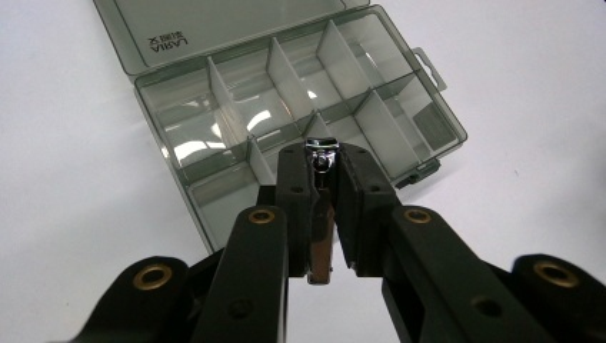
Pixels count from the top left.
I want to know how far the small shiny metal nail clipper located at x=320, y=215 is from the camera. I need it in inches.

About 3.7 in

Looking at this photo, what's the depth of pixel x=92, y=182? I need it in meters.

About 0.204 m

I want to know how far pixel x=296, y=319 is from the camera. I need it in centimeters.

About 20.6 cm

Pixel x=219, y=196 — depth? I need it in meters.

About 0.219 m

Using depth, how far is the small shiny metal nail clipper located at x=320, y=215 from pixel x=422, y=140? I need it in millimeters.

About 202 mm

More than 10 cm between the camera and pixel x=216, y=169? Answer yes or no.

Yes

